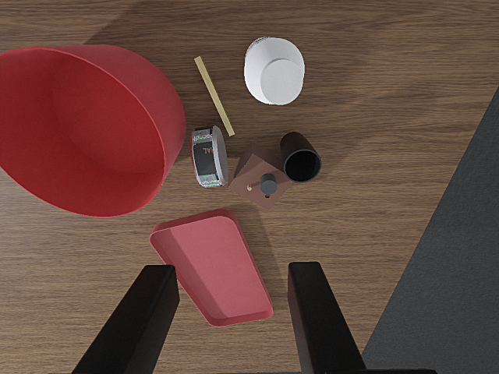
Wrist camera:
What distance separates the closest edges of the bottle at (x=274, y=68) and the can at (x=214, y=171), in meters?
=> 0.074
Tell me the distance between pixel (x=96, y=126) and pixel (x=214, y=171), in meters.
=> 0.203
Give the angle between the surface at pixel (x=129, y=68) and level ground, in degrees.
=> 89
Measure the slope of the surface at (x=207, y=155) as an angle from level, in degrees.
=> 27
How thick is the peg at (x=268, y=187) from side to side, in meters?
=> 0.024
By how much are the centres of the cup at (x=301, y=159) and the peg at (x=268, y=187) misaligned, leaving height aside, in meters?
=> 0.056
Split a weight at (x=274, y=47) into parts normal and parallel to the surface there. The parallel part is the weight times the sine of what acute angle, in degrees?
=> 68
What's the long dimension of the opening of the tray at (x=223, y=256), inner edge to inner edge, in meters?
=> 0.347
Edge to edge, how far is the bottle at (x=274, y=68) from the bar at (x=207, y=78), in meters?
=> 0.048
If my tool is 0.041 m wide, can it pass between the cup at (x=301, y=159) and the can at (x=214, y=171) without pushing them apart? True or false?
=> true
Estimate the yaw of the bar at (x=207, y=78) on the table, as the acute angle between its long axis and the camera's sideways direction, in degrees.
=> 68
